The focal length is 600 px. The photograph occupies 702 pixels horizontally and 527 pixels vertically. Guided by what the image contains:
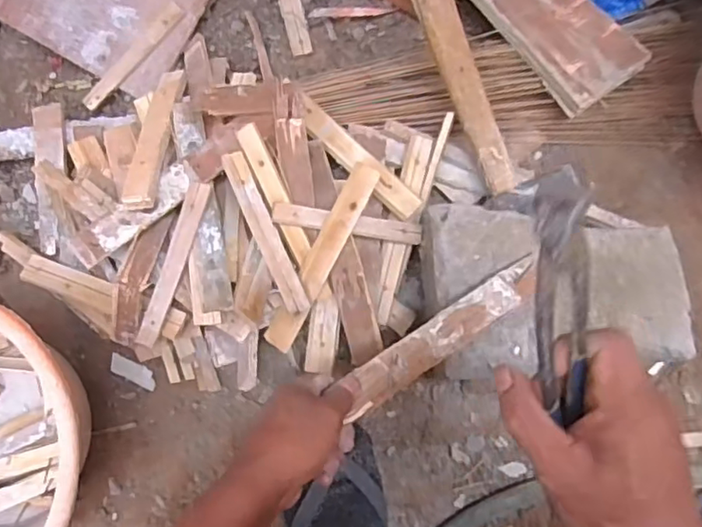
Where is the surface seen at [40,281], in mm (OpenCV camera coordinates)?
(-331, 19, 586)

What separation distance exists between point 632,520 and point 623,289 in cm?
29.6

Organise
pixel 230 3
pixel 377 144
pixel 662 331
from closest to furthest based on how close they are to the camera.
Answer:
1. pixel 662 331
2. pixel 377 144
3. pixel 230 3

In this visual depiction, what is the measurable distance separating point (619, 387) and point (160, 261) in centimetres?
38.2

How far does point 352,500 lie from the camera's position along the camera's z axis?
1.941 ft

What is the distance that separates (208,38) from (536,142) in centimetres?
39.8

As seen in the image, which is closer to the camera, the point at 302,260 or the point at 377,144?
the point at 302,260

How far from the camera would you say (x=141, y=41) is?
68.0 cm

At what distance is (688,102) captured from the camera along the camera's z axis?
2.376 feet

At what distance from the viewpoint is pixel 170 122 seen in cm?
56.4

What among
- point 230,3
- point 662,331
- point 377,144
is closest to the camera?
point 662,331

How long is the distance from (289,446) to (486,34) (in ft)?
1.742

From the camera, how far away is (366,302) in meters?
0.607

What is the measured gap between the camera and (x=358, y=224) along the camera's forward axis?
0.620m

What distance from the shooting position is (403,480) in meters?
0.661

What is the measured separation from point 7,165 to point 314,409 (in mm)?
515

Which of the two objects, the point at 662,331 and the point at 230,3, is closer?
the point at 662,331

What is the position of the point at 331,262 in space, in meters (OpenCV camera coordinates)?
(-0.025, 0.000, 0.597)

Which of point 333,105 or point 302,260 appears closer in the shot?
point 302,260

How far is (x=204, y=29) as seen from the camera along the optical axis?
729mm

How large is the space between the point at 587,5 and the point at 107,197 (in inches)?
21.30

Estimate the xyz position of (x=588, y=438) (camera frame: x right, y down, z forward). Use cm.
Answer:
(11.5, 8.9, 33.1)

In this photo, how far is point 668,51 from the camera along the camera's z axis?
722mm
